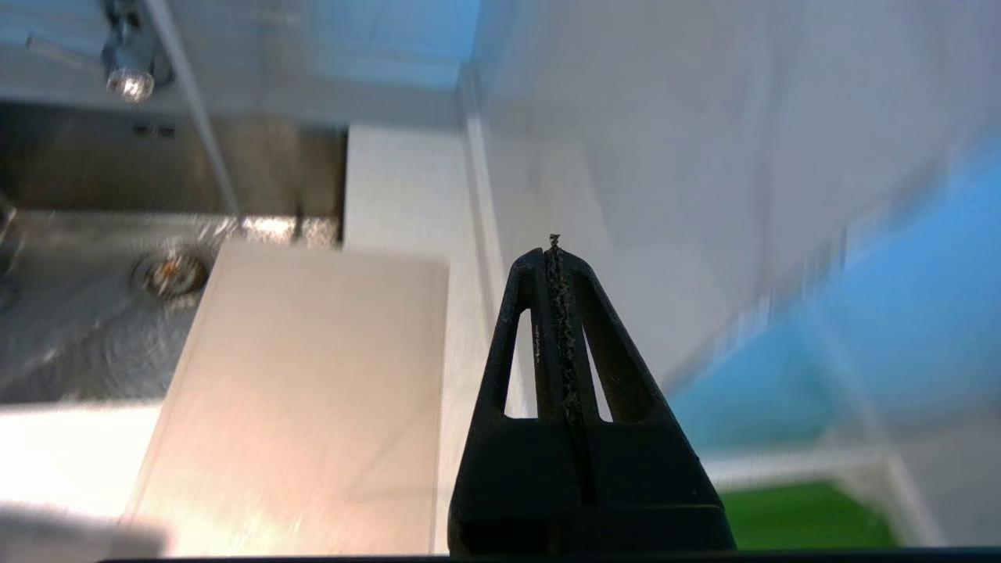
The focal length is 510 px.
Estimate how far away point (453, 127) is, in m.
0.734
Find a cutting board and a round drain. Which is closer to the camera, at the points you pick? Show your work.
Cutting board: pixel (290, 464), depth ≈ 45.6 cm
Round drain: pixel (172, 270), depth ≈ 75.1 cm
Compare the depths: 45.6 < 75.1
Answer: cutting board
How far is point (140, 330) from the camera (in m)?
0.691
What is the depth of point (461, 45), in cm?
73.3
